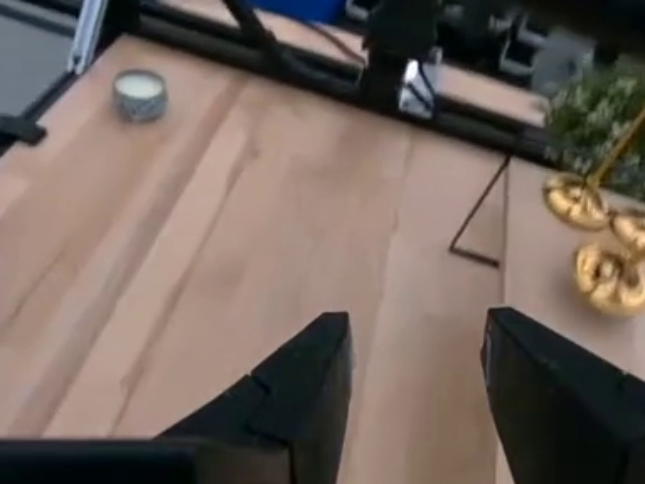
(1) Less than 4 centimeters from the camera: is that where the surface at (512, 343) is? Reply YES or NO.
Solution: NO
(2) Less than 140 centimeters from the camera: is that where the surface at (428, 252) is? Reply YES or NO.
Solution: YES
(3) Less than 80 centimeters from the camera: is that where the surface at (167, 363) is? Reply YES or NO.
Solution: YES
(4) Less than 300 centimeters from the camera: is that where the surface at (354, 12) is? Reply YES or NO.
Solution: YES
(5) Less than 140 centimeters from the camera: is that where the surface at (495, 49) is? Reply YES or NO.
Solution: NO
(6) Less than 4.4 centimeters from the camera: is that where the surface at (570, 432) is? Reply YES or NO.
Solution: NO
